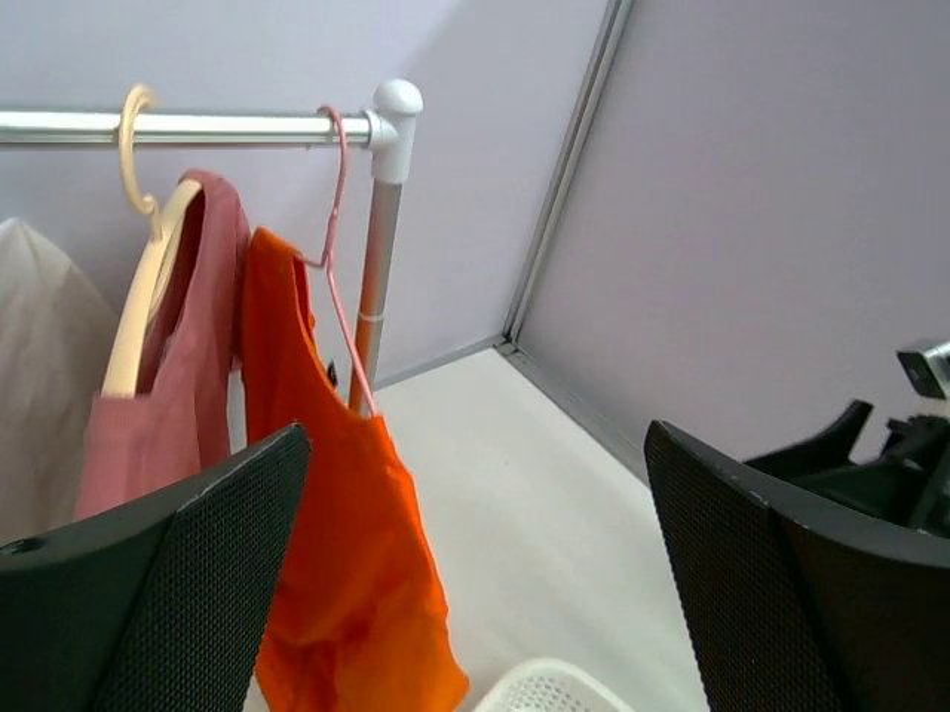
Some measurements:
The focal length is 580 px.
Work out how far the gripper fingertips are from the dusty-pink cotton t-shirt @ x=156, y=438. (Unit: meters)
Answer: 0.244 meters
